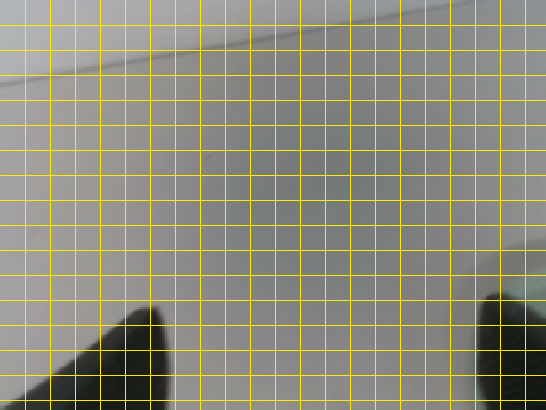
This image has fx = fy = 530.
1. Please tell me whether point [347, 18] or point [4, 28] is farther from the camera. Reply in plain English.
When point [347, 18] and point [4, 28] are compared by camera distance, the farther is point [347, 18].
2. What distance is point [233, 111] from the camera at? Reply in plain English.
The camera is separated from point [233, 111] by 506 mm.
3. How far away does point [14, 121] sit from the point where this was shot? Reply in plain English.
From the lens, point [14, 121] is about 506 mm away.
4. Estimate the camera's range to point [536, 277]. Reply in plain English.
Point [536, 277] sits 420 mm from the camera.
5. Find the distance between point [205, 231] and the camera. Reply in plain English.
Measured from the camera, point [205, 231] is 451 mm away.
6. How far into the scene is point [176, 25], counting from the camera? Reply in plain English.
Measured from the camera, point [176, 25] is 495 mm away.
